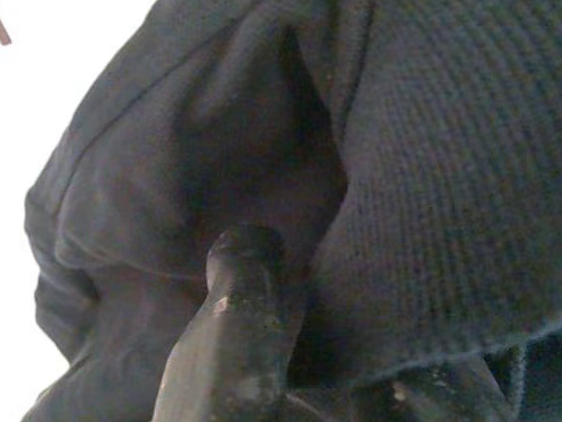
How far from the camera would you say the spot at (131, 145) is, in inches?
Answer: 4.0 inches
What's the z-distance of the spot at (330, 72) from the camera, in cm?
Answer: 7.4 centimetres
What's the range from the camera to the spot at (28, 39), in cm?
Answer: 74.9 centimetres
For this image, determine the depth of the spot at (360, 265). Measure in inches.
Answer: 2.5 inches
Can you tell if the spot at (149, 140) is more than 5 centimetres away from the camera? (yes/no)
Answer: yes
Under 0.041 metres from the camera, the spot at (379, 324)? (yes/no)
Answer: no
